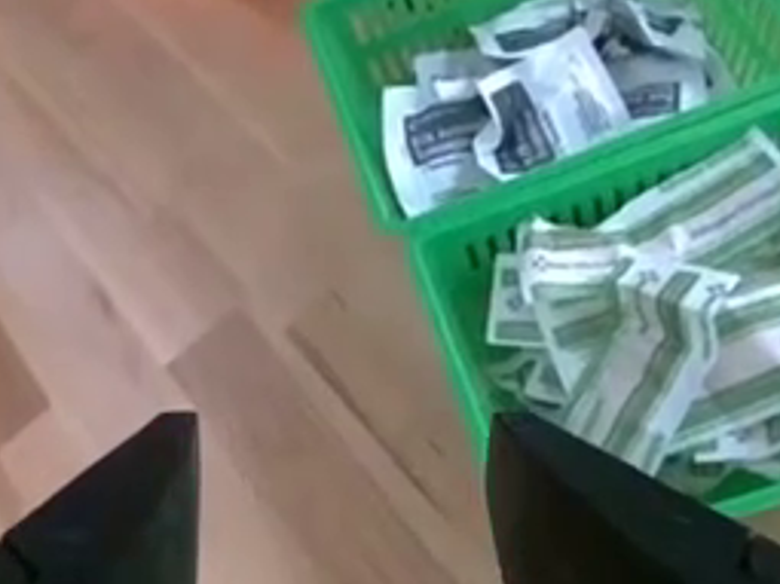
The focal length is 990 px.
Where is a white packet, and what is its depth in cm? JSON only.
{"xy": [432, 120], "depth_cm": 34.5}
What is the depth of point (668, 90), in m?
0.331
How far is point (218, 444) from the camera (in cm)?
36.3
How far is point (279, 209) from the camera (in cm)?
40.5
